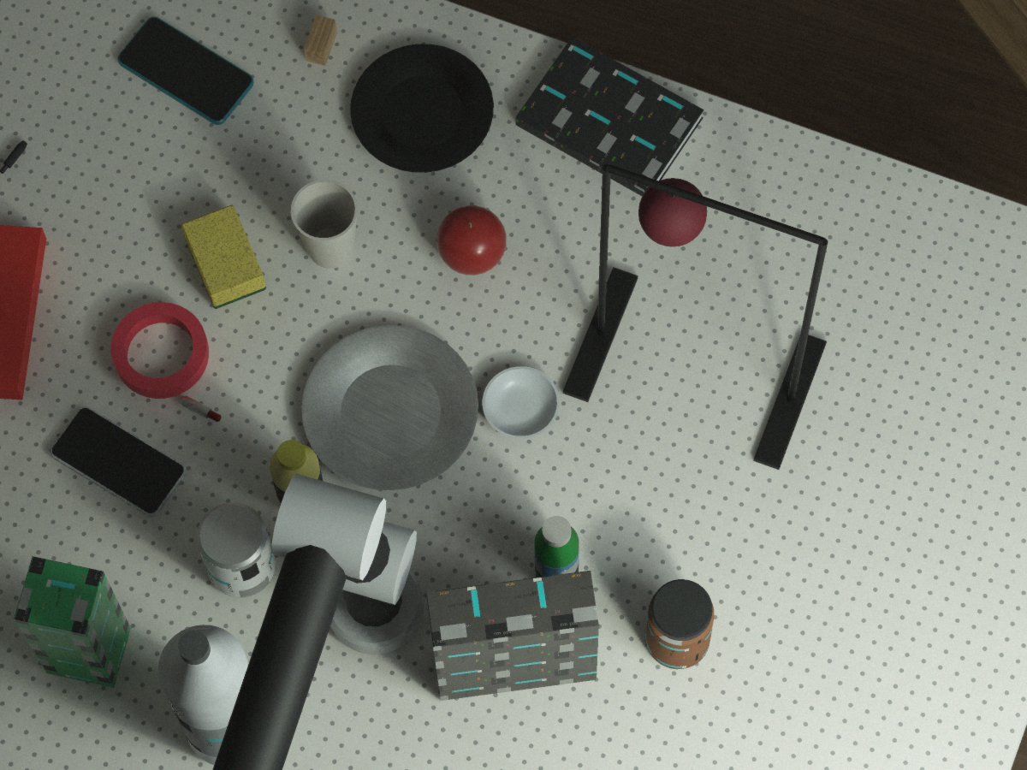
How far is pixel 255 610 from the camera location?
10.318ft

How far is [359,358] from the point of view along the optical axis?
3238 millimetres

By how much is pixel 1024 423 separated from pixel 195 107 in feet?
3.310

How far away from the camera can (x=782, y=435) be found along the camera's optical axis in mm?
3196

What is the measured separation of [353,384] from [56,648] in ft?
1.513

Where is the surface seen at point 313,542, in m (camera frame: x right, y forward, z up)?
(-0.184, 2.675, -0.145)

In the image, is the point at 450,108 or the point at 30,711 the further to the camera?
the point at 450,108

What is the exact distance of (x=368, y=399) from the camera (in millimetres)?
3227

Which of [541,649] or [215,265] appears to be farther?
[215,265]

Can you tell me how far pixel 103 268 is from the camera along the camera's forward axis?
3.293m

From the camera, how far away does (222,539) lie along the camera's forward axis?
3.059 metres

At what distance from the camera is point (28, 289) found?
3.251 m

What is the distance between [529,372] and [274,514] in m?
0.322

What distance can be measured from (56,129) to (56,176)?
0.197ft

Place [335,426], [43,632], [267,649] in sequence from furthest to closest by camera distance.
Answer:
[335,426] → [43,632] → [267,649]

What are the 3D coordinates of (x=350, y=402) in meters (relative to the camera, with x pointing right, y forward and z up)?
(-0.181, 3.226, -0.019)

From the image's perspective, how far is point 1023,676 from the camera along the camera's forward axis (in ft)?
10.191
